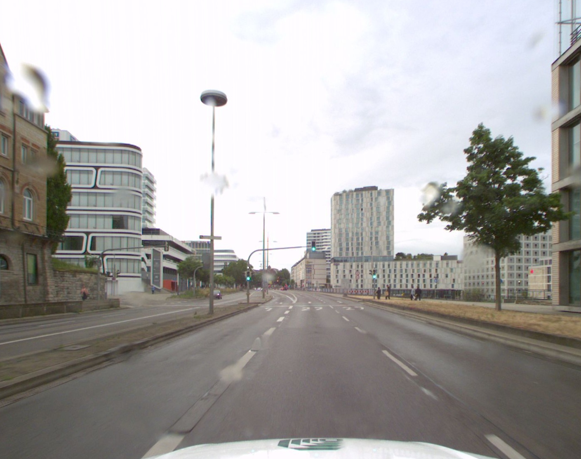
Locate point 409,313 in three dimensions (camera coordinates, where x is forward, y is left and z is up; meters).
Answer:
(20.11, -6.17, -4.36)

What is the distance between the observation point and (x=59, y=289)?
3386 centimetres

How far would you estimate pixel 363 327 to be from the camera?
1520 centimetres

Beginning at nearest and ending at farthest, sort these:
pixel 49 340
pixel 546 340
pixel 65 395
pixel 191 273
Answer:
pixel 65 395 < pixel 546 340 < pixel 49 340 < pixel 191 273

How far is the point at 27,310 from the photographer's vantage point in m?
23.9

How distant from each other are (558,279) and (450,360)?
19.5 m

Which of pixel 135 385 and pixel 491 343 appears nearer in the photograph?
pixel 135 385

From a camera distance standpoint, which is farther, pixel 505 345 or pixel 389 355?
pixel 505 345

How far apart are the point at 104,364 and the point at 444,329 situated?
10.9 meters

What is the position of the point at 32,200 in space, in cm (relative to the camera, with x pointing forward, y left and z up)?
(3182, 1957, 197)

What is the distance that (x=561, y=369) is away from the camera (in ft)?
22.5

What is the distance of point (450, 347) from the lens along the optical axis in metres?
9.62

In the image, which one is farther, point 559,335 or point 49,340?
point 49,340

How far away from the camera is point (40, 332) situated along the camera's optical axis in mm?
16507

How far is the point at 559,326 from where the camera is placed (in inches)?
394

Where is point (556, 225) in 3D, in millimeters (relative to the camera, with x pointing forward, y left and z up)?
(23585, -15938, 144)

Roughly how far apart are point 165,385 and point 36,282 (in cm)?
2960

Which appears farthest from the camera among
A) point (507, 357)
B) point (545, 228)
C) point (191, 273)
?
point (191, 273)

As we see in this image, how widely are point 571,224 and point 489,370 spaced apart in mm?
20719

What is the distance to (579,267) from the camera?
22500mm

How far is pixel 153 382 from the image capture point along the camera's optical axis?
675 centimetres

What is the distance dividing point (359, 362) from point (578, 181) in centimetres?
2099

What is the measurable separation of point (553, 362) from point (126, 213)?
6801cm
